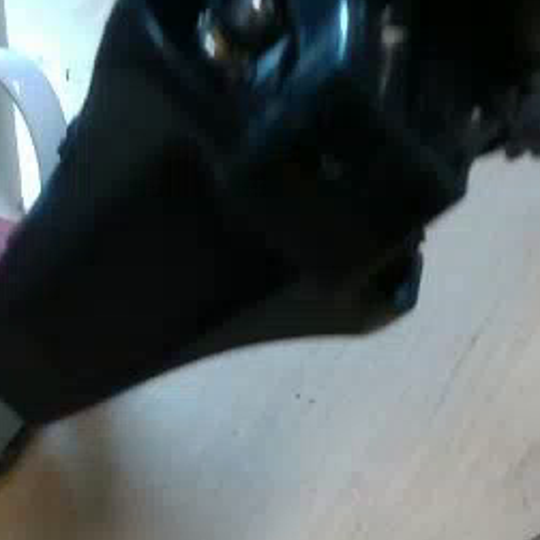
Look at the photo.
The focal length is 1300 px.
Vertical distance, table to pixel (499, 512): 0.0 centimeters
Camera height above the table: 30.4 centimeters
